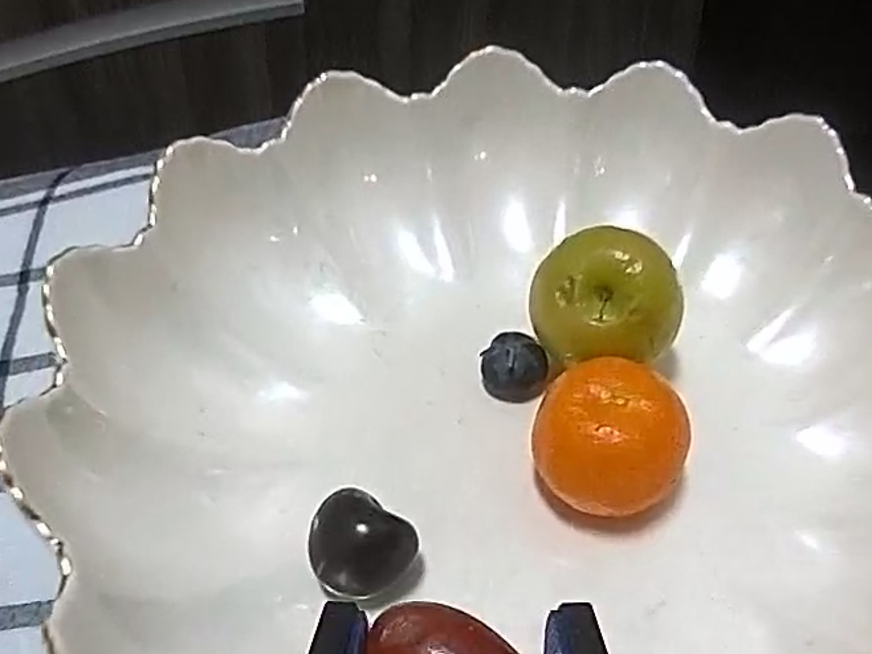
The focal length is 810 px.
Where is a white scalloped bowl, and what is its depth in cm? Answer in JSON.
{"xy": [836, 573], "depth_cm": 21.2}
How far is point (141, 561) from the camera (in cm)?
18.8
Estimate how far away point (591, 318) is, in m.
0.23
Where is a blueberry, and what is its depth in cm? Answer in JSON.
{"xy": [513, 364], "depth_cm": 25.3}
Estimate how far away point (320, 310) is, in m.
0.28
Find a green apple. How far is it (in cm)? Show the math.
Position in the image: (608, 293)
Edges: (530, 297), (682, 290)
Size in the image = sqrt((682 - 530)^2 + (297 - 290)^2) = 152 px
Physical size: about 4.6 cm
Distance = focal length * physical size / size in the image = 810 * 4.6 / 152 = 24.5 cm
